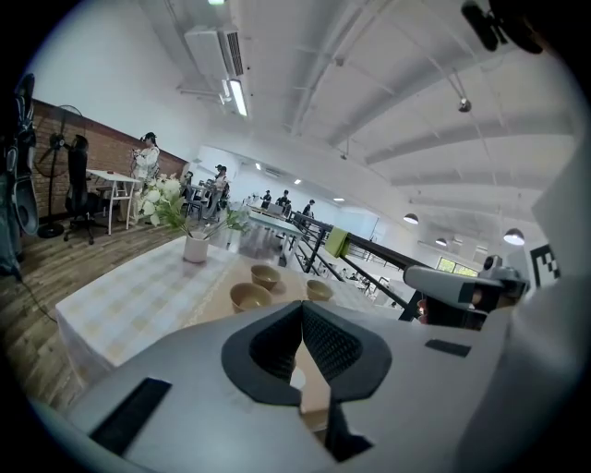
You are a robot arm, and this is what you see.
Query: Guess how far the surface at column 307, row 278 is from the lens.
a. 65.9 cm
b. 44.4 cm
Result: a. 65.9 cm
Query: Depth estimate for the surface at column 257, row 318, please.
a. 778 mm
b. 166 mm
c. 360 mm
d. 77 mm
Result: d. 77 mm
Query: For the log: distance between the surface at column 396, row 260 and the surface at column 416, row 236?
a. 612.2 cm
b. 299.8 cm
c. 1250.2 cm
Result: a. 612.2 cm
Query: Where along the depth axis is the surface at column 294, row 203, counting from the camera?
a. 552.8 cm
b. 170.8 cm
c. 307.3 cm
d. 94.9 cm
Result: a. 552.8 cm
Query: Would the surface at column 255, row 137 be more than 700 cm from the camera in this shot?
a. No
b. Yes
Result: a. No
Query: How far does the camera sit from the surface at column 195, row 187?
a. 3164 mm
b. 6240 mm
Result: a. 3164 mm
